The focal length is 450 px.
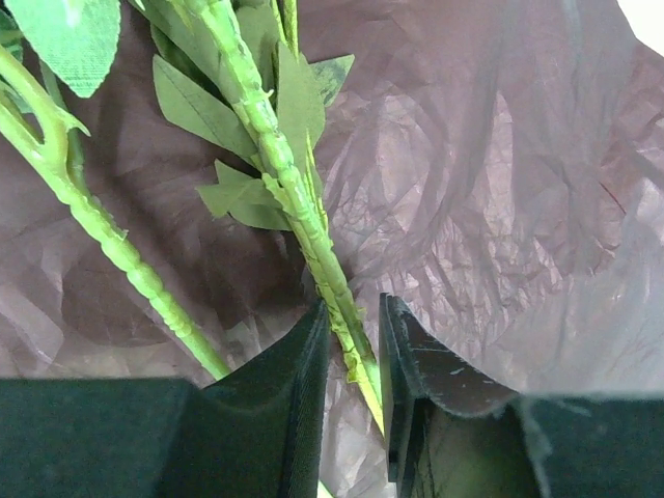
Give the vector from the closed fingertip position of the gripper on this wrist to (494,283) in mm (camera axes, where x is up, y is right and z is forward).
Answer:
(4, 64, 49)

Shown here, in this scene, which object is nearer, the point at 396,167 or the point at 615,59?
the point at 396,167

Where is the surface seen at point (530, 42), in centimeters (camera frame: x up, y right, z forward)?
(8.5, 8.1, 17.7)

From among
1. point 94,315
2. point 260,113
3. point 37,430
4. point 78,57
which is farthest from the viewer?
point 94,315

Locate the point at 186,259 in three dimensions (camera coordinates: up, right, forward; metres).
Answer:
(-0.003, -0.041, 0.129)

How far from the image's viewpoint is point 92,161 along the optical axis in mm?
111

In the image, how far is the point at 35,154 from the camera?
3.62 inches

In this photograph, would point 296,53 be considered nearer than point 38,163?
No

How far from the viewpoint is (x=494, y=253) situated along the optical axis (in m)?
0.19

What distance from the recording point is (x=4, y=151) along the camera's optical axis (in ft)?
0.34

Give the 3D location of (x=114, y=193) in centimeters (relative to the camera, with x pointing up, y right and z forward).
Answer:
(1.4, -5.4, 11.6)

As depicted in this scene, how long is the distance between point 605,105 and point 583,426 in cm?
23.5

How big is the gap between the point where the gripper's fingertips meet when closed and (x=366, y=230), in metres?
0.03

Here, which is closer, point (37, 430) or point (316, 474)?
point (37, 430)

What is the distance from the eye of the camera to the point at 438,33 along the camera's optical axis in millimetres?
153

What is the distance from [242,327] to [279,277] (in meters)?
0.02

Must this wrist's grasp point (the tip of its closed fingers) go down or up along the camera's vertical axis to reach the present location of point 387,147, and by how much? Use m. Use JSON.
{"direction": "up", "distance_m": 0.054}

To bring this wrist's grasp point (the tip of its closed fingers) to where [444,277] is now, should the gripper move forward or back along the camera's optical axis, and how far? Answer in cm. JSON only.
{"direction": "forward", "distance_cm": 3.3}

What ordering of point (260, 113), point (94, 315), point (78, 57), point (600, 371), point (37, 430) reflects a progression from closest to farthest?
point (37, 430)
point (78, 57)
point (260, 113)
point (94, 315)
point (600, 371)

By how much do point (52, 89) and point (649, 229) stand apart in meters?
0.27

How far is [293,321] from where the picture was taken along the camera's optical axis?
5.93 inches

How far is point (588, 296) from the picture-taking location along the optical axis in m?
0.23

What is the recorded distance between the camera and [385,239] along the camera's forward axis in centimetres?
16.2

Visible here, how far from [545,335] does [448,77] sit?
141 millimetres

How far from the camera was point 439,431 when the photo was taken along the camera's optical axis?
2.44 inches

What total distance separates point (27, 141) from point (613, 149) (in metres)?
0.25

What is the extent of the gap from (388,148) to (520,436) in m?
0.12
